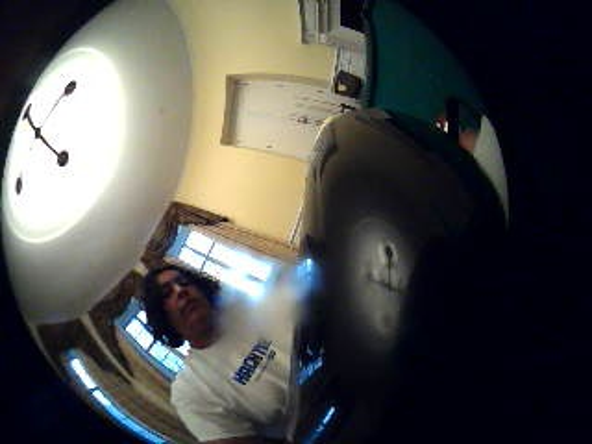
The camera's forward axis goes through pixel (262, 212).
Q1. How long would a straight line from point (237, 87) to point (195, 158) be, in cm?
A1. 182.9 cm.

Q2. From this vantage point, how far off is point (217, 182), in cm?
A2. 282.9 cm.

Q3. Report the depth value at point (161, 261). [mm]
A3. 2381 mm.

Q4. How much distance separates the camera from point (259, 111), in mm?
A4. 2533 mm.

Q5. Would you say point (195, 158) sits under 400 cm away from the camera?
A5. Yes.

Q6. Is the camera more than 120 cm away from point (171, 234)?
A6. Yes.

